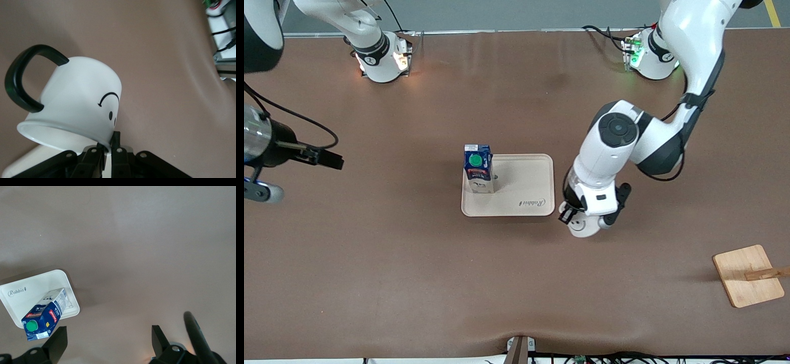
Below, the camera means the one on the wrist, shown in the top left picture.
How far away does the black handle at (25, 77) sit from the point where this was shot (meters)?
About 0.30 m.

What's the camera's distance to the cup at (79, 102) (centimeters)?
About 12 cm.

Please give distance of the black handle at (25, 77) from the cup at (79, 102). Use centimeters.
About 24 cm.

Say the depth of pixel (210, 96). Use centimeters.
About 42 cm.

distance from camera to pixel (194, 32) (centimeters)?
About 37 cm.

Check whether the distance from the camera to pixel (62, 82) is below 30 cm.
Yes.

